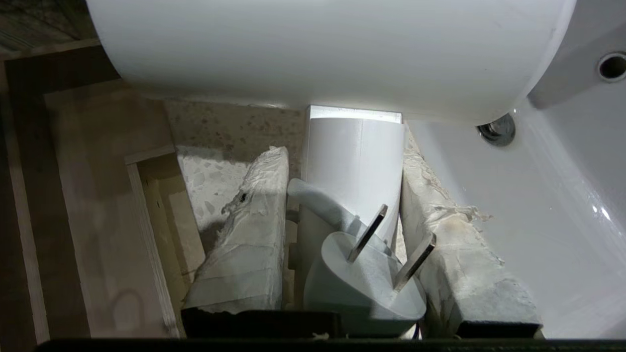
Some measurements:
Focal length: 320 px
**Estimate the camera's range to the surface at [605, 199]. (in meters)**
About 0.352 m.

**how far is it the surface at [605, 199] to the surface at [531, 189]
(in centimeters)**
About 7.0 cm.

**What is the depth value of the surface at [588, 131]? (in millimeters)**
About 354 mm.

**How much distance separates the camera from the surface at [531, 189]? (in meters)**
About 0.383 m.

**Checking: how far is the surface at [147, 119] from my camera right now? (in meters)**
About 0.746 m.

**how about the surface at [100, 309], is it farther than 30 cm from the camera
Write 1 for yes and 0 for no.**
1

